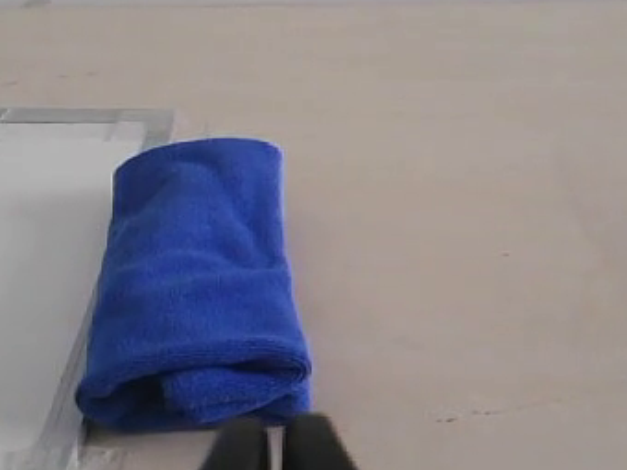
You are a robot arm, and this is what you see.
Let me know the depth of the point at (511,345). 38.1 centimeters.
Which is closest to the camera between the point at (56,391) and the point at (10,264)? The closer one is the point at (56,391).
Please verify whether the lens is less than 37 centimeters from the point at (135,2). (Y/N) N
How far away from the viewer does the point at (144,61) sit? Approximately 60.1 centimeters.
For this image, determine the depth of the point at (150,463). It's 33.3 centimeters away.
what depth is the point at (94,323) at Its depth is about 35.7 centimeters.
